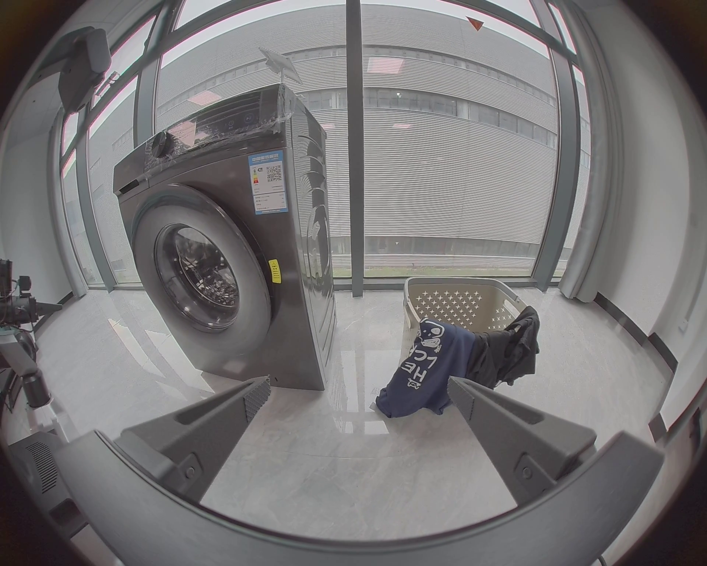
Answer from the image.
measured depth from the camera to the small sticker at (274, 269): 0.387 m
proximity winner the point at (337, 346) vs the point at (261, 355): the point at (261, 355)
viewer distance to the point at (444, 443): 0.441 m
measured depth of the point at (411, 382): 0.454 m
